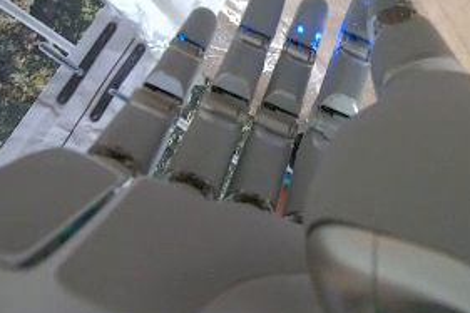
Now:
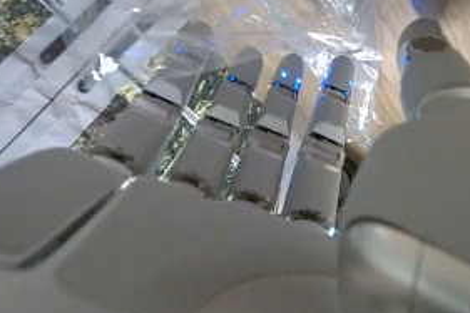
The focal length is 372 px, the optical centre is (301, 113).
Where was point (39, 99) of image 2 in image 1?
[61, 133]
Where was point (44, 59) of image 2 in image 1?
[60, 101]
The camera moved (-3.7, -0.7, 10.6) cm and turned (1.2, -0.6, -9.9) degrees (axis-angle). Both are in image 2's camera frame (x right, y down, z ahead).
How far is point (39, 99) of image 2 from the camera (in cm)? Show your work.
Same point in image 1: (61, 133)
Lens distortion: small
Without the rotation = (61, 133) rotated by (-1.2, 0.6, 9.9) degrees = (66, 100)
Parallax in x = 66 - 39 = 27 px
Pixels from centre = 66 - 301 = -235 px
Depth = (focal length * move right - pixels from centre * move ahead) / parallax = (372 * (-3.7) - (-235) * 10.6) / 27 = (-1376.4 - (-2491)) / 27 = 1114.6 / 27 = 41.3 cm
